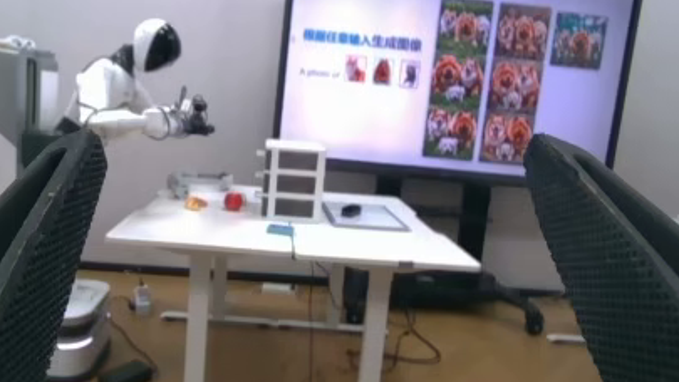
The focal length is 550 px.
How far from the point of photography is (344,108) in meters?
3.061

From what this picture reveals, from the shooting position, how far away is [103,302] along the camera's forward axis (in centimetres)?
225.1

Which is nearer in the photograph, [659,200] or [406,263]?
[406,263]

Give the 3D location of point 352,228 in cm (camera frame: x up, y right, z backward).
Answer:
(-14.1, 4.4, -208.3)

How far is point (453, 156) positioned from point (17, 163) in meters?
2.250

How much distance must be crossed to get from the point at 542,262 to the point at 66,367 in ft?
9.618

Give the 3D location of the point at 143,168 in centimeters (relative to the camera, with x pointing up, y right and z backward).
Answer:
(13.9, -120.9, -323.3)

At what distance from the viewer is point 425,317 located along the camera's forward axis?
10.481 ft

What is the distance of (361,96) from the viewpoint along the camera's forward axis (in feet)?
10.067

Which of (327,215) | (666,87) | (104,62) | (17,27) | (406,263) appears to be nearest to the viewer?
(406,263)

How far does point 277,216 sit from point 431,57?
1.493 metres

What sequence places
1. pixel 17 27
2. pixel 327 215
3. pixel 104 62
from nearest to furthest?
pixel 104 62, pixel 327 215, pixel 17 27

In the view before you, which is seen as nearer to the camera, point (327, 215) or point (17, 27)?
point (327, 215)

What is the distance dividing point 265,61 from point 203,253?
1687mm

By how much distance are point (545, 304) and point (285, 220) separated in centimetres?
226.7

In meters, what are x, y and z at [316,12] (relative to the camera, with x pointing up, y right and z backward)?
(0.983, -0.134, -2.970)

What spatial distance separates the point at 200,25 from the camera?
308.8cm

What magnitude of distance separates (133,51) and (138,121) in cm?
58.1

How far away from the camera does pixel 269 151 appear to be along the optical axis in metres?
2.088

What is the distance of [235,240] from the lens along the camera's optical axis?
1760 mm

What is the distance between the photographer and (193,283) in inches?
70.09

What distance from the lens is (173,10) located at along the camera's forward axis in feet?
10.044

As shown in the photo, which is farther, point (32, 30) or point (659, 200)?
point (659, 200)
